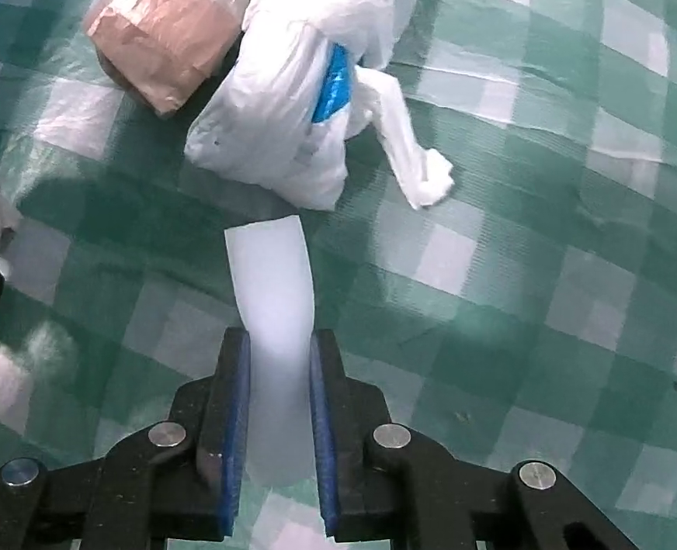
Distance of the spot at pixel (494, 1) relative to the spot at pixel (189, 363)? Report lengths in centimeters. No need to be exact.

18 cm

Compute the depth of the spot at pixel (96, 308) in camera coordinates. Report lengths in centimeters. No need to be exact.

16 cm

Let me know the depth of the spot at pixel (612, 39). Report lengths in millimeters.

158 mm

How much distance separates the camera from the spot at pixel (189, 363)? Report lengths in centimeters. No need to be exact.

16 cm

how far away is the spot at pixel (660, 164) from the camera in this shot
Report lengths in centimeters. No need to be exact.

16 cm

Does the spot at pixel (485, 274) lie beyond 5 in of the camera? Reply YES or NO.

YES

